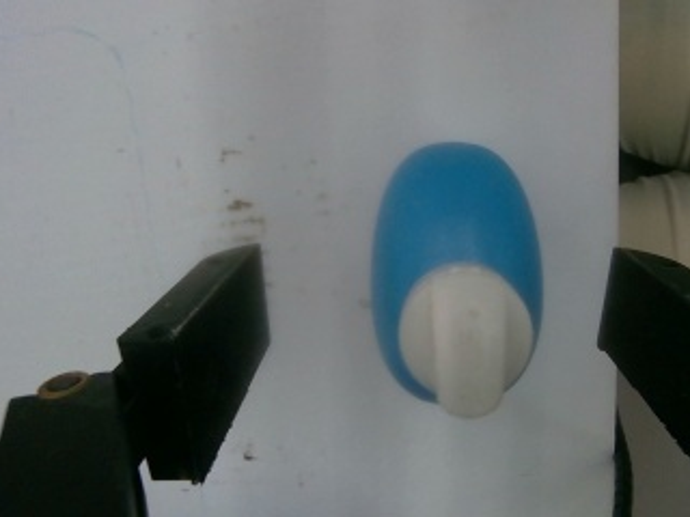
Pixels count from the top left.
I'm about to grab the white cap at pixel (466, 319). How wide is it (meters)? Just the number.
0.033
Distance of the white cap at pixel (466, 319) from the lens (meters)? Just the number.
0.107
